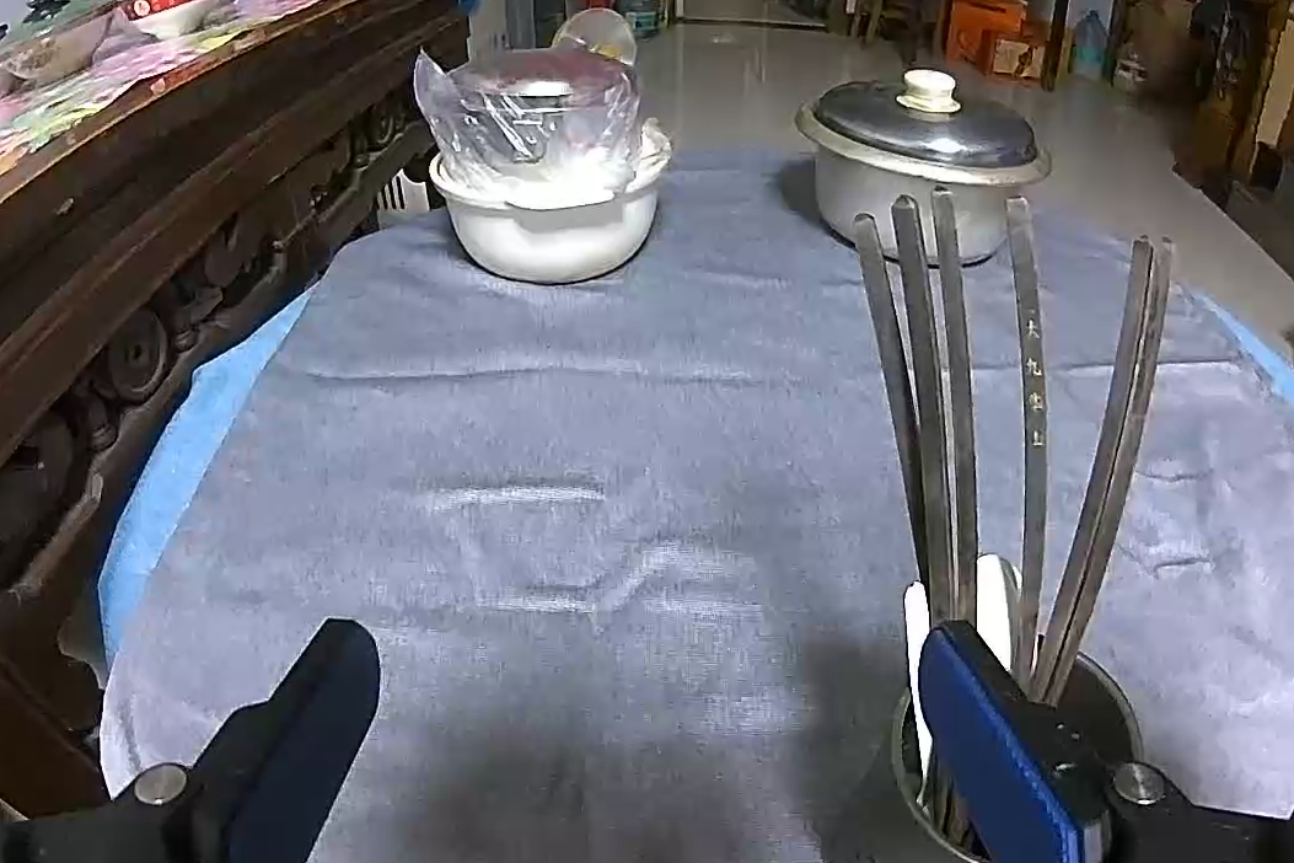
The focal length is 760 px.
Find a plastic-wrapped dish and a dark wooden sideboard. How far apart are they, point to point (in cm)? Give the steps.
Plastic-wrapped dish: at (551, 171), depth: about 48.0 cm
Dark wooden sideboard: at (68, 268), depth: about 32.1 cm
Gap across the image: about 26.9 cm
Depth gap = 48.0 - 32.1 = 15.9 cm
Straight-line distance = sqrt(gap across the image^2 + depth gap^2) = sqrt(26.9^2 + 15.9^2) = 31.2 cm
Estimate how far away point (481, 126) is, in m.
0.472
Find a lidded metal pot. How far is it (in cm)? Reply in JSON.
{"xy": [927, 165], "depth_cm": 50.2}
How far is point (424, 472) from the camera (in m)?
0.402
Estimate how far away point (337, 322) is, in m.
0.515
